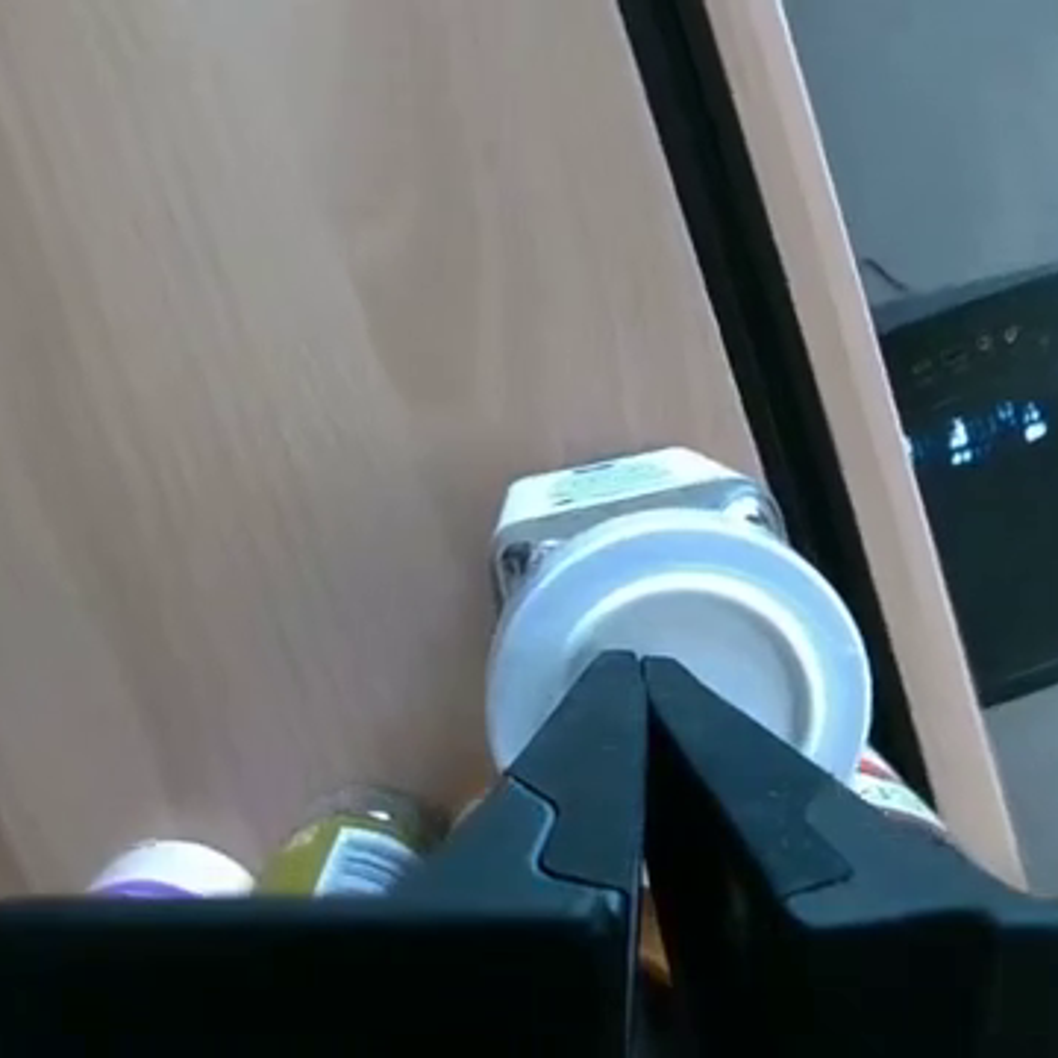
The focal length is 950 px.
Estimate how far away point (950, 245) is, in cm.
101.0
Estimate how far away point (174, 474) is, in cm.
20.6
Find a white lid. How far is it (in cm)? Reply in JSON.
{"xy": [671, 583], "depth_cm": 10.9}
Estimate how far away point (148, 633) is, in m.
0.212
